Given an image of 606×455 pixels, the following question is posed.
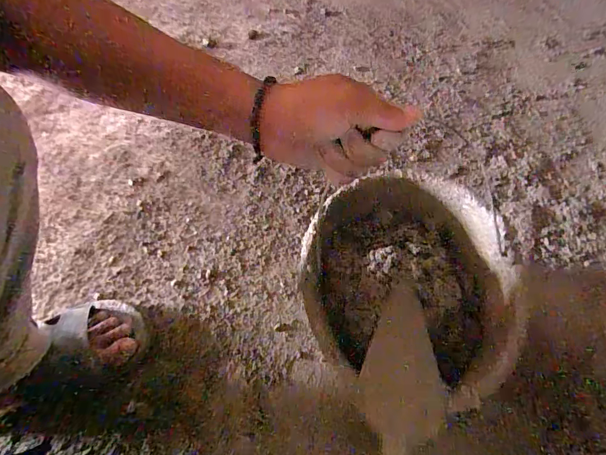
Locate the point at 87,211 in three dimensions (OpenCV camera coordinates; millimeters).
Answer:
(-366, -27, 701)

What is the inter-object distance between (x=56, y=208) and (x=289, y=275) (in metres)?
0.440

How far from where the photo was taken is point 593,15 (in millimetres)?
1074

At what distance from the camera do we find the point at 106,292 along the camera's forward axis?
0.612 metres

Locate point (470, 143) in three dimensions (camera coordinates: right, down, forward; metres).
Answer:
(0.308, -0.155, 0.697)

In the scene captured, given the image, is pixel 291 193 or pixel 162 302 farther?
pixel 291 193

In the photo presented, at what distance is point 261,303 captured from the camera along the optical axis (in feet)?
1.868

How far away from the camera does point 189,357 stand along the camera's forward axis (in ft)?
1.740

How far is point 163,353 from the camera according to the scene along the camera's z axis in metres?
0.530

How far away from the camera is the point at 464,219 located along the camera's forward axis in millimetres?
443

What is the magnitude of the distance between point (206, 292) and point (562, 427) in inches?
19.05

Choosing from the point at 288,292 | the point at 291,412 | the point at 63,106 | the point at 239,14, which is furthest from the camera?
the point at 239,14

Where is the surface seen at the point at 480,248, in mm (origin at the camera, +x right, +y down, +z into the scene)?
(203, 24, 431)

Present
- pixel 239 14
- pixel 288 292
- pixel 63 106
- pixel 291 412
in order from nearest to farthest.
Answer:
1. pixel 291 412
2. pixel 288 292
3. pixel 63 106
4. pixel 239 14

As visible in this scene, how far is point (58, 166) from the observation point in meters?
0.768

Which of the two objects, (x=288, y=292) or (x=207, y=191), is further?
(x=207, y=191)

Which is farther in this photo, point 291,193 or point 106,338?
point 291,193

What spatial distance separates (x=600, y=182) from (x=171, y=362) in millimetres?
715

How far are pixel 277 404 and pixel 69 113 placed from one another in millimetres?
736

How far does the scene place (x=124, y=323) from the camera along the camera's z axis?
546 mm

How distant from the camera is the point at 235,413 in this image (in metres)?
0.500

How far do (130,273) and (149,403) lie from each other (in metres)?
0.207

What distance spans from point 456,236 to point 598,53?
0.692 metres
